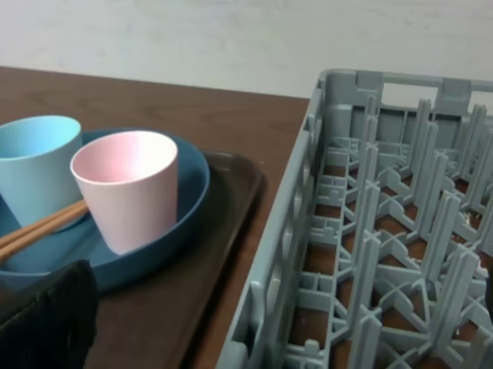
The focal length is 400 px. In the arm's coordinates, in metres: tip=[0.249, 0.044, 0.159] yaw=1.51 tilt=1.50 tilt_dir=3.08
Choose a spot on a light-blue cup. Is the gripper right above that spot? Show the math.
Light-blue cup: pixel (32, 191)
Where the gripper would land: below the image
Error right in the image ≈ -0.194 m
Error up in the image ≈ 0.181 m
Image right, in the arm's axes = (cos(yaw), sin(yaw)) = (cos(1.51), sin(1.51)) = (0.061, 0.998)
Image up, in the arm's axes = (-sin(yaw), cos(yaw)) = (-0.998, 0.061)
Move = error right × image right + error up × image up = -0.194 × (0.061, 0.998) + 0.181 × (-0.998, 0.061) = (-0.192, -0.183) m
New position = tip + move = (0.249, 0.044) + (-0.192, -0.183) = (0.057, -0.139) m
Distance to move = √((-0.192)² + (-0.183)²) = 0.265 m
Lined up (within 0.02 m)? 0.265 ≥ 0.02, so no
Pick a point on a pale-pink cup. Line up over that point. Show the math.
Pale-pink cup: pixel (125, 164)
Where the gripper would land: below the image
Error right in the image ≈ -0.132 m
Error up in the image ≈ 0.211 m
Image right, in the arm's axes = (cos(yaw), sin(yaw)) = (cos(1.51), sin(1.51)) = (0.061, 0.998)
Image up, in the arm's axes = (-sin(yaw), cos(yaw)) = (-0.998, 0.061)
Move = error right × image right + error up × image up = -0.132 × (0.061, 0.998) + 0.211 × (-0.998, 0.061) = (-0.219, -0.119) m
New position = tip + move = (0.249, 0.044) + (-0.219, -0.119) = (0.030, -0.075) m
Distance to move = √((-0.219)² + (-0.119)²) = 0.249 m
Already lined up (within 0.02 m)? 0.249 ≥ 0.02, so no
